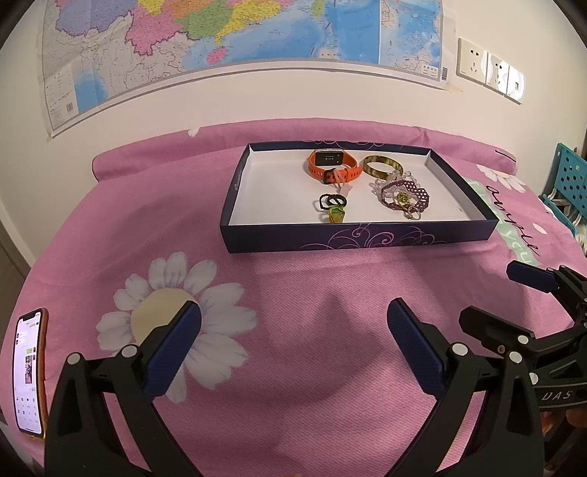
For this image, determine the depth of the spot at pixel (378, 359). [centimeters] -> 13.1 cm
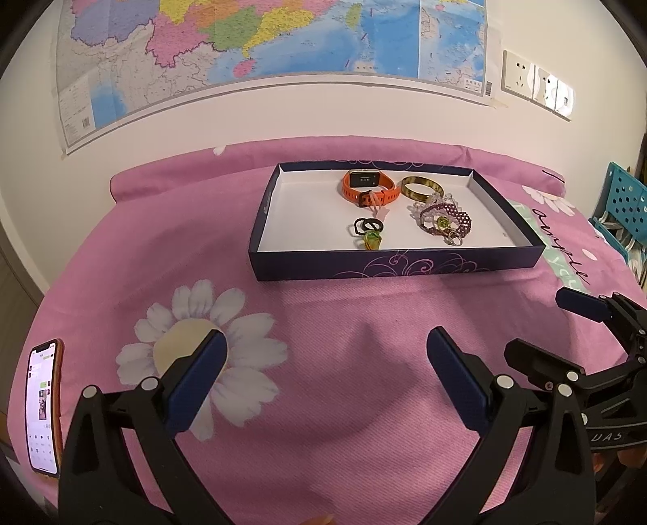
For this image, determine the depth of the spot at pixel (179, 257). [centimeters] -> 22.5 cm
